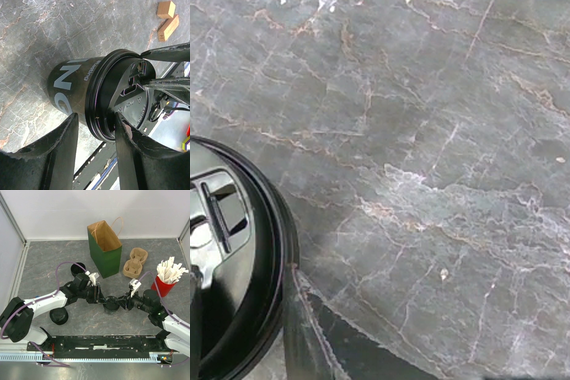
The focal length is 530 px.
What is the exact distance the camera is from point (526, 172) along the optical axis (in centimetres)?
26.6

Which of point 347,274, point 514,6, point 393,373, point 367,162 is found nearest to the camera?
point 393,373

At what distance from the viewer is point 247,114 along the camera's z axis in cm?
28.9

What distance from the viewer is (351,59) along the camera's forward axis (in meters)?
0.298

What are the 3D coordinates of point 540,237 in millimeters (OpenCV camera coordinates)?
(68, 21, 253)

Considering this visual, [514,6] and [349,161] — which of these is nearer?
[349,161]

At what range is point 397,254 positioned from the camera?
0.253m

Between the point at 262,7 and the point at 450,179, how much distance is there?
0.155 meters

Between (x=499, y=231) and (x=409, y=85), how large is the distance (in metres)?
0.088

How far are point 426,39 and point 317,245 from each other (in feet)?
0.412

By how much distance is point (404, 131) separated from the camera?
0.914 ft

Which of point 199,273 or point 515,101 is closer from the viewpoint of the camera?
point 199,273

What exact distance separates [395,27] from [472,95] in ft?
0.193

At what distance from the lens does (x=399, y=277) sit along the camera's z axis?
0.816 ft

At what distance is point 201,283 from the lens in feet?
0.467

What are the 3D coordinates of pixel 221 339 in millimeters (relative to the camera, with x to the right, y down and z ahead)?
(-46, 44, 148)

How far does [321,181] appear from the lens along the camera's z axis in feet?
0.886

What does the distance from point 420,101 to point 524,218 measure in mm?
77

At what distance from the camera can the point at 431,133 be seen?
0.909 ft

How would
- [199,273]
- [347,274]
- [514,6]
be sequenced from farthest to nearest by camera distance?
[514,6]
[347,274]
[199,273]

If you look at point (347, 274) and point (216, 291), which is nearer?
point (216, 291)

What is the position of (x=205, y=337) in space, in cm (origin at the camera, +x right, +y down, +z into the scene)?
(-5.1, 4.4, 14.8)

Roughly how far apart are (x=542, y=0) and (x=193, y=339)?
0.261m
